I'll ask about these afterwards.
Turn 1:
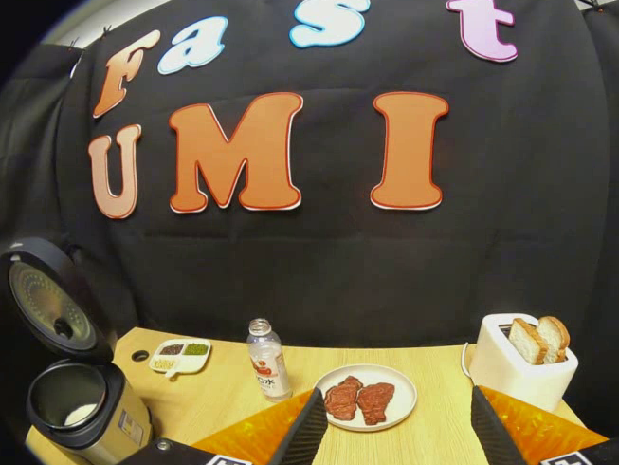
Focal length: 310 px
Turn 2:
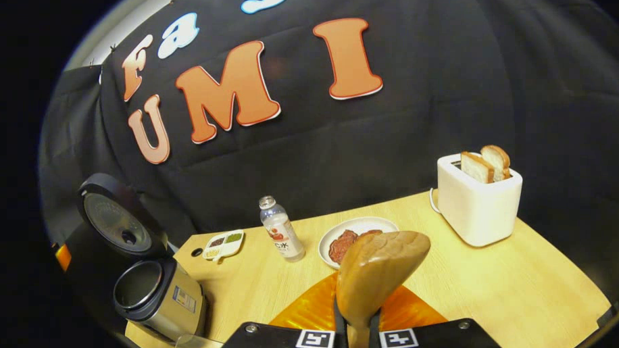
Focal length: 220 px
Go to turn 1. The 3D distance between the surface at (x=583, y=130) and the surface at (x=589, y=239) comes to 34.4 cm.
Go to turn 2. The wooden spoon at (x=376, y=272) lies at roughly 7.2 cm from the camera.
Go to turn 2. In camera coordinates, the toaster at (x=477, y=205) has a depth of 28.8 cm.
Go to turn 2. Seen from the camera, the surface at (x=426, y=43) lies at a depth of 46.7 cm.
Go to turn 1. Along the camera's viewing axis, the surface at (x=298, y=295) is 72.1 cm out.
